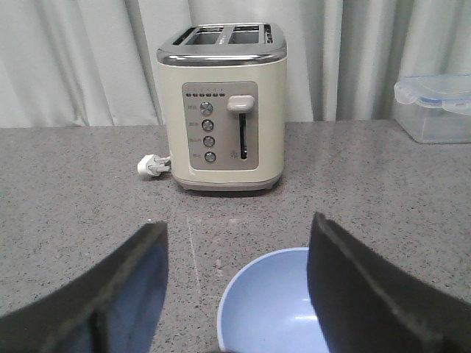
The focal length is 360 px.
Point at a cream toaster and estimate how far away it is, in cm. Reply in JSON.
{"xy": [223, 71], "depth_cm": 38.2}
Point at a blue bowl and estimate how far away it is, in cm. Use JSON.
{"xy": [266, 312], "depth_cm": 29.1}
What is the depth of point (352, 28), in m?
0.63
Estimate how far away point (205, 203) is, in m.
0.46
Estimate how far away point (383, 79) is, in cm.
67.4
